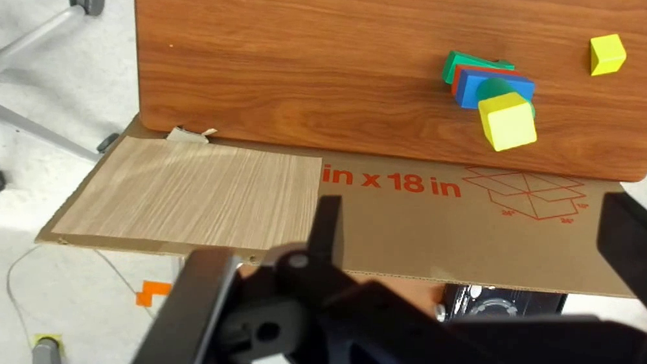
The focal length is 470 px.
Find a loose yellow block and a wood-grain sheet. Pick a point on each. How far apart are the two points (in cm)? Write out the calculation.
Loose yellow block: at (607, 56), depth: about 50.1 cm
Wood-grain sheet: at (219, 193), depth: about 48.1 cm
Difference across the image: about 42.5 cm
Depth difference = 50.1 - 48.1 = 2.0 cm
Straight-line distance = sqrt(difference across the image^2 + depth difference^2) = sqrt(42.5^2 + 2.0^2) = 42.5 cm
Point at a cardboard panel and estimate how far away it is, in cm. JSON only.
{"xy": [446, 241], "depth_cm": 48.0}
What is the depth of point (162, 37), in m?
0.491
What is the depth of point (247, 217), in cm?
46.0
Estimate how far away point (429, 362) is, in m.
0.075
